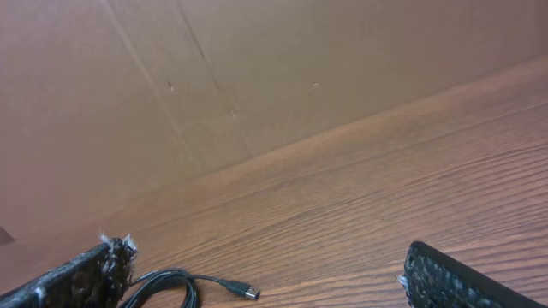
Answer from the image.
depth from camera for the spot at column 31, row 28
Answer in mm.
That's 577 mm.

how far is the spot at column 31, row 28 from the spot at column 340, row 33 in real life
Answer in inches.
It comes to 25.2 in.

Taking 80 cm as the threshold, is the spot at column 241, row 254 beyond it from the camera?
No.

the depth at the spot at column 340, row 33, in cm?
Approximately 53.9 cm.

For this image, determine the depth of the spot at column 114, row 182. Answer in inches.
28.9 in.

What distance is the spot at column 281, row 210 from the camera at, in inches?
Roughly 17.3 in.

